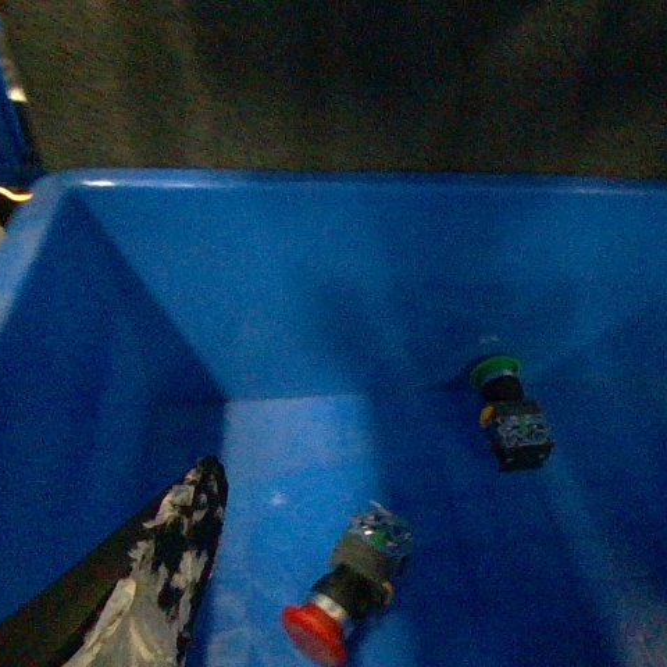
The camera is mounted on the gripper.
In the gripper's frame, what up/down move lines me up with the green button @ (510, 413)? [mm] Down: 152 millimeters.
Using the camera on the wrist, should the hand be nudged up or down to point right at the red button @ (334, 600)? Down.
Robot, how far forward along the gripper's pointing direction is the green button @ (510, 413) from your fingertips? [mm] 212 millimeters.
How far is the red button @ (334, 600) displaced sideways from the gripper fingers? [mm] Left: 45 millimeters.
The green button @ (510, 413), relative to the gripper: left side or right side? Right.
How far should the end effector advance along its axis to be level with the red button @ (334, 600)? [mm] 91 millimeters.
